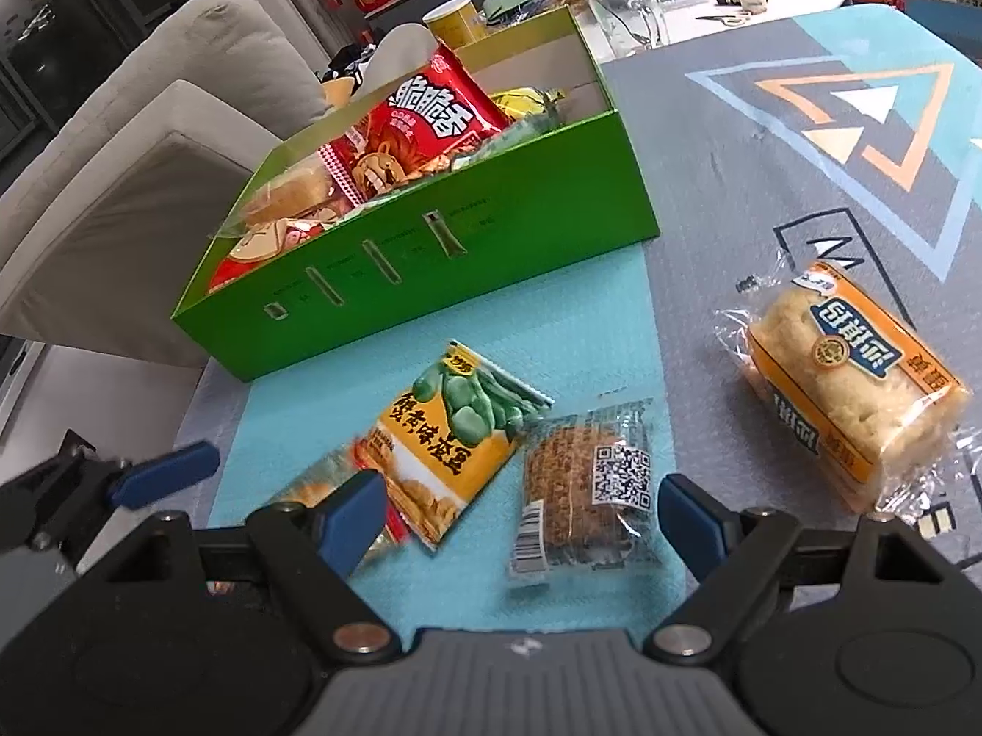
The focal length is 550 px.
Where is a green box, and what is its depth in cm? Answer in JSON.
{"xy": [559, 200], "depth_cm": 23.6}
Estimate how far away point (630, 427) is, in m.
0.179
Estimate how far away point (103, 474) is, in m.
0.164
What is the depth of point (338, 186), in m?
0.325
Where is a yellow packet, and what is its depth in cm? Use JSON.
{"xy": [452, 430], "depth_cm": 21.3}
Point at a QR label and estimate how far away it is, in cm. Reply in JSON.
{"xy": [620, 466], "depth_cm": 16.8}
